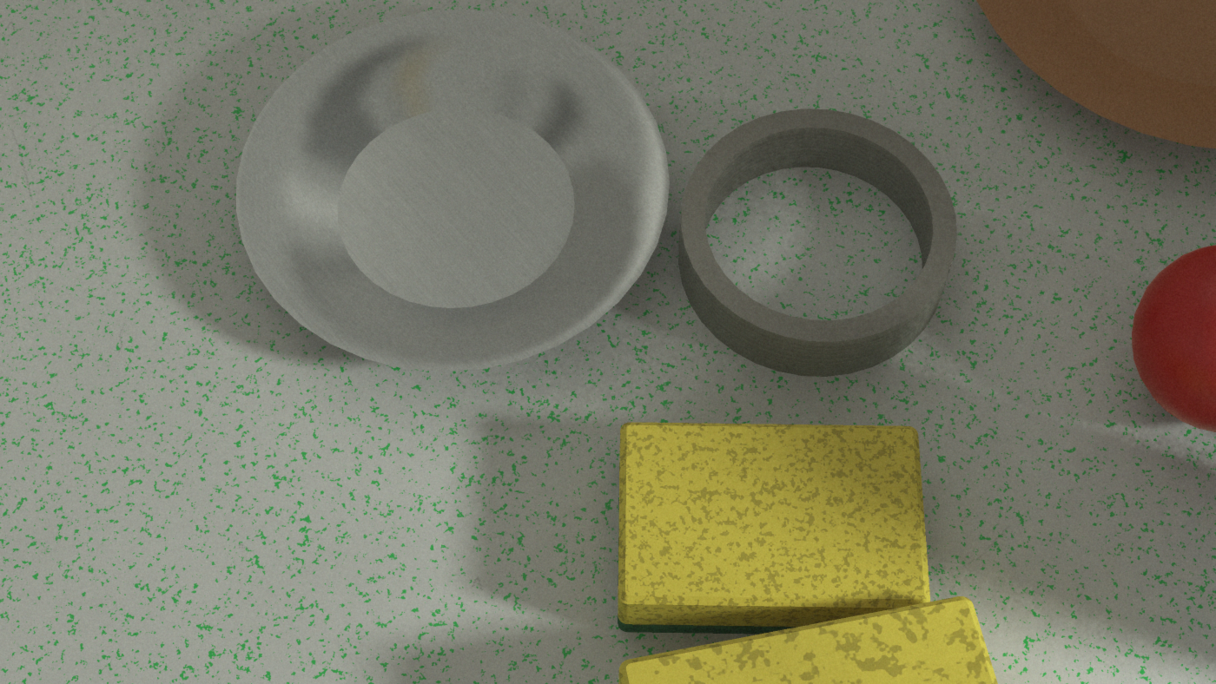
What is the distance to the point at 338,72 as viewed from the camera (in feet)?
2.20

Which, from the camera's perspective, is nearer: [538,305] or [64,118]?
[538,305]

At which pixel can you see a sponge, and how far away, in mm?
[767, 525], 576 mm

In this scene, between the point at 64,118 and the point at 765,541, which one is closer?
the point at 765,541

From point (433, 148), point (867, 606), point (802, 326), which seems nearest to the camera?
point (867, 606)

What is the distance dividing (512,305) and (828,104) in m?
0.14

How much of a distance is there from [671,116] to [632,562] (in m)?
0.18

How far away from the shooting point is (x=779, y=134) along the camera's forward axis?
651mm

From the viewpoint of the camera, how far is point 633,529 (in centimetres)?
57.5

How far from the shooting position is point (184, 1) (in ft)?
2.32

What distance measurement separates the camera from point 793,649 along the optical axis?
0.54 meters

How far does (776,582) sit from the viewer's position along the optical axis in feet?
1.86

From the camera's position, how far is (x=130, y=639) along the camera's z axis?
0.59m

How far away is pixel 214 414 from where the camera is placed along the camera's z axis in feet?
2.05

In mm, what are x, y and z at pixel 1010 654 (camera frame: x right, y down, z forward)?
(124, 96, 585)

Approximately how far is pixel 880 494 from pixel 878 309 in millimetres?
67

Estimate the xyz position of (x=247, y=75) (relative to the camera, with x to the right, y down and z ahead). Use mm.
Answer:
(-131, -97, 690)

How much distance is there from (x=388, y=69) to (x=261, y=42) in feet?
0.18
